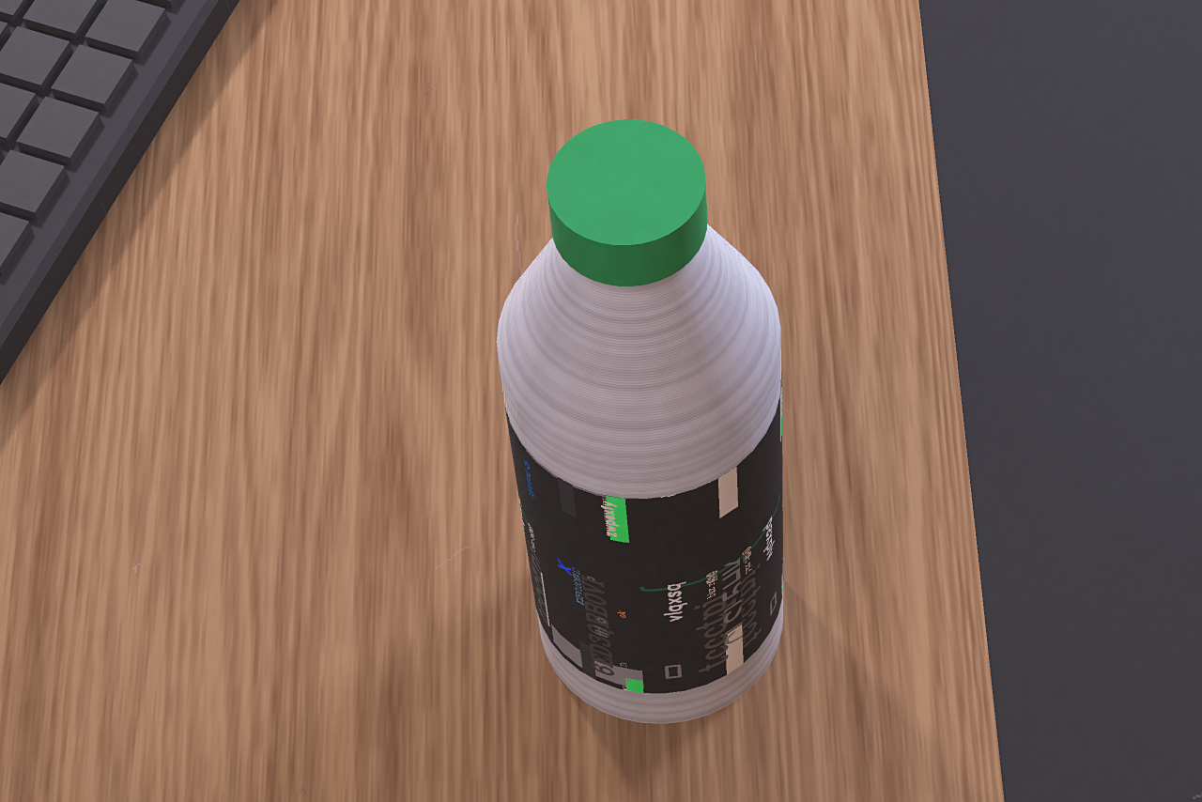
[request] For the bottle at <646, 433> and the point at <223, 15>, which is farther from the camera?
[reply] point at <223, 15>
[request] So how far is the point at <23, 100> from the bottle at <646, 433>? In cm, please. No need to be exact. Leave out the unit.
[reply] 26
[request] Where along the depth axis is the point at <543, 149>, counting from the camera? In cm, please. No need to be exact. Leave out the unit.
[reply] 76
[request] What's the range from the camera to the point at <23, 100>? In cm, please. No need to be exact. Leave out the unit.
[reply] 75
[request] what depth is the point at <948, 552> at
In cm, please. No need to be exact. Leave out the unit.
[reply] 68
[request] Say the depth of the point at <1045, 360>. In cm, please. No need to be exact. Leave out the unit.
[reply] 71
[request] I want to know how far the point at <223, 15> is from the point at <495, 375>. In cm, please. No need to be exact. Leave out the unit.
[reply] 14
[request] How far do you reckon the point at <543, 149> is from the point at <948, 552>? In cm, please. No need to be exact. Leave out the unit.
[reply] 16
